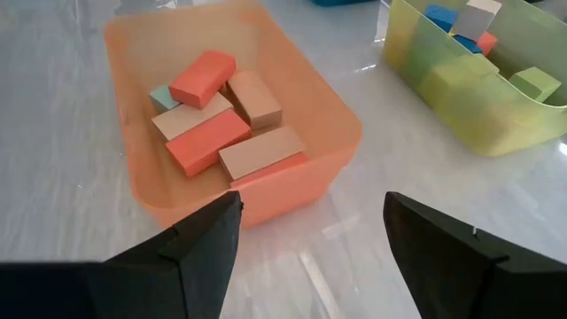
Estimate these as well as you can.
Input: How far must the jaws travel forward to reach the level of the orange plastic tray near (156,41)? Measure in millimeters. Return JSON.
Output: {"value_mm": 163}
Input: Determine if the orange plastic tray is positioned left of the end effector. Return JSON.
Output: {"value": true}
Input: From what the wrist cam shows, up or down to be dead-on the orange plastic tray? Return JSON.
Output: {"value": "up"}
